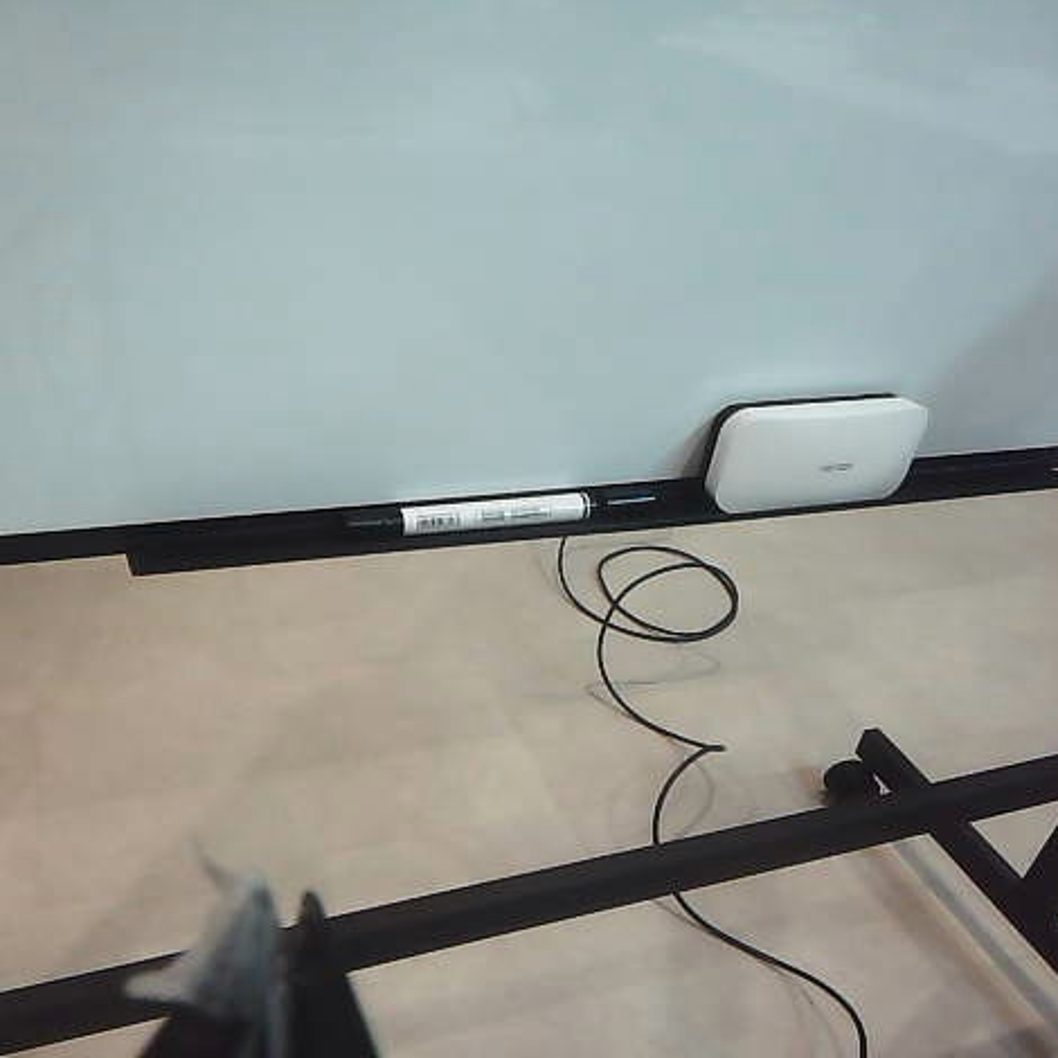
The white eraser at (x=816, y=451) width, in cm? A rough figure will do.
Just about 6 cm.
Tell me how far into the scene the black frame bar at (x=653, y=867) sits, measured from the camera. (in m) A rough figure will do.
Looks like 0.80 m.
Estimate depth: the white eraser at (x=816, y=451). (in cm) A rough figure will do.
About 56 cm.
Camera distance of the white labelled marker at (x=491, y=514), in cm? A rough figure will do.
Depth: 54 cm.
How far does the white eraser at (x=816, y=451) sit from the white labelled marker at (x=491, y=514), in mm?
About 185 mm.
